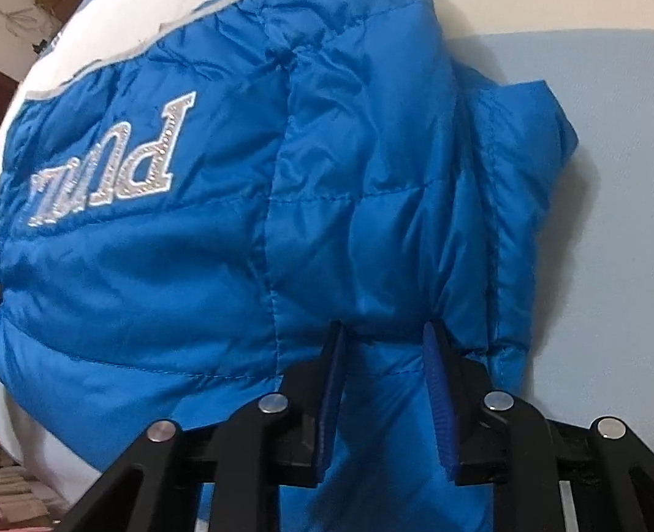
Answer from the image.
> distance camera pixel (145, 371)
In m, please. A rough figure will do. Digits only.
0.16
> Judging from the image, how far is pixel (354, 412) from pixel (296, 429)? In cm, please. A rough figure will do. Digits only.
5
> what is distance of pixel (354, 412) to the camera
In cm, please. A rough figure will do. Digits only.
13
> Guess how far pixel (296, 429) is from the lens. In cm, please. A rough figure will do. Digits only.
8
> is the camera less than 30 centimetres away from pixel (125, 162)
Yes
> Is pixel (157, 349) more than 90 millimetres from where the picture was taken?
Yes
